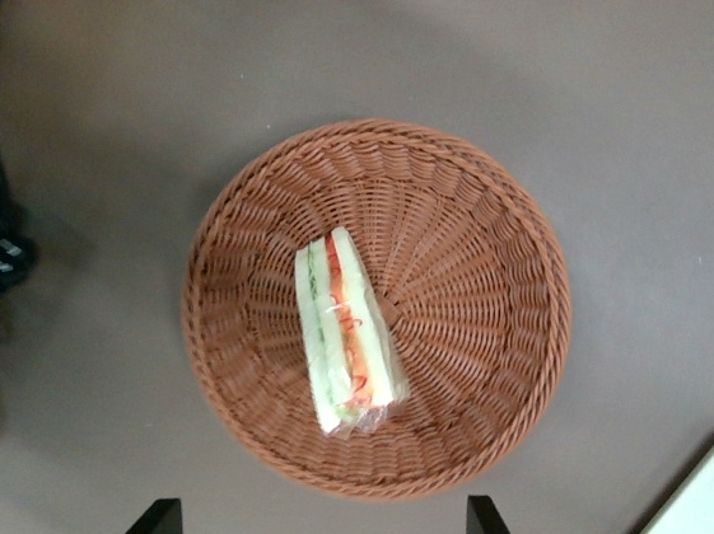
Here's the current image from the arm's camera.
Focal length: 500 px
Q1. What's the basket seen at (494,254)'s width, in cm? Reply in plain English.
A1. The width of the basket seen at (494,254) is 28.9 cm.

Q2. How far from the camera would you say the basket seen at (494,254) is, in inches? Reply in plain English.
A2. The basket seen at (494,254) sits 15.8 in from the camera.

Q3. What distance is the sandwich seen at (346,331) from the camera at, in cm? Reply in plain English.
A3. The range from the camera to the sandwich seen at (346,331) is 33.0 cm.

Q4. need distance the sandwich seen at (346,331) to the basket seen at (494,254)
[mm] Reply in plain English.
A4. Between the sandwich seen at (346,331) and the basket seen at (494,254), the distance is 145 mm.

